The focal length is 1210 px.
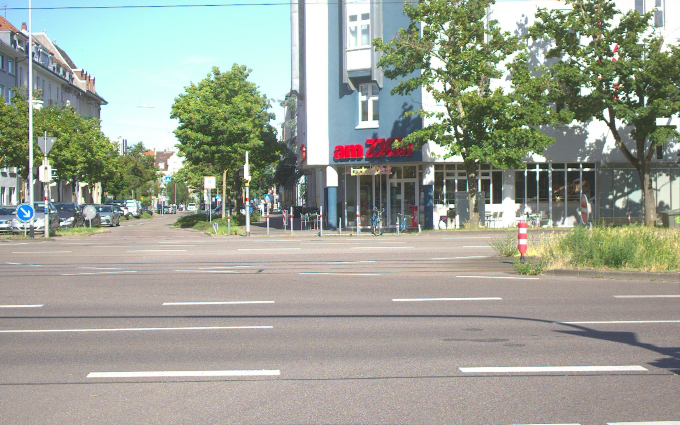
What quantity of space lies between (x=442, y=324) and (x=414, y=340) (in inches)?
47.7

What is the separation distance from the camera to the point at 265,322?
45.1ft

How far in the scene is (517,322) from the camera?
13.5 m

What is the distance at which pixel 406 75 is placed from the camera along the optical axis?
46.4 metres

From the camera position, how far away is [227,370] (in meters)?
10.2

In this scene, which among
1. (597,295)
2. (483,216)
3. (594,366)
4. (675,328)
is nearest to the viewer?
(594,366)

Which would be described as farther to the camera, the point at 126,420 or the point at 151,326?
the point at 151,326

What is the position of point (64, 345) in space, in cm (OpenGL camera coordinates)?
(-267, -133, -1188)

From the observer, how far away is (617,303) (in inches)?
614

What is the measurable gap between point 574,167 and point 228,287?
3910cm

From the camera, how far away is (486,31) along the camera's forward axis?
45.4m

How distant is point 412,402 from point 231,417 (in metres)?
1.33

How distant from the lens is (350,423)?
7.86 metres

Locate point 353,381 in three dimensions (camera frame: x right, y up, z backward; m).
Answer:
(0.13, -1.35, -9.50)

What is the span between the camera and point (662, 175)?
5018cm

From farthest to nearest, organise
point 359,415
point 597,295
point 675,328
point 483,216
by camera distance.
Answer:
1. point 483,216
2. point 597,295
3. point 675,328
4. point 359,415

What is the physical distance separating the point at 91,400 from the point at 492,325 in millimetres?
5590

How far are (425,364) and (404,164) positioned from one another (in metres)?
46.7

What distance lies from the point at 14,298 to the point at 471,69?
2972 centimetres

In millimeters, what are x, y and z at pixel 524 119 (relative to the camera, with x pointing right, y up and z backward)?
(6871, 3229, -44676)

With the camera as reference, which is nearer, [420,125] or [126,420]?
[126,420]

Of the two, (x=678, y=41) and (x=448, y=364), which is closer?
(x=448, y=364)

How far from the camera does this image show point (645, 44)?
156 feet
